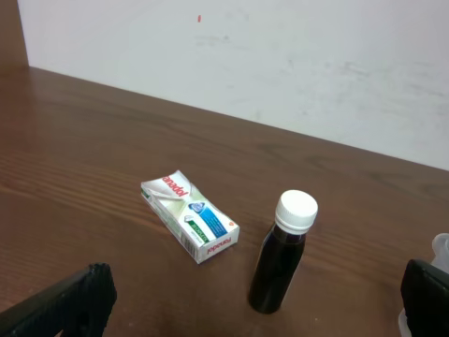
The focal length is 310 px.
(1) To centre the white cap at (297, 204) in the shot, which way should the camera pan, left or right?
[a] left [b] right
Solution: b
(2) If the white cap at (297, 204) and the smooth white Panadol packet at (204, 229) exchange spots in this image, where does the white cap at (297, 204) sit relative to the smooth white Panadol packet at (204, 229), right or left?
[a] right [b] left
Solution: b
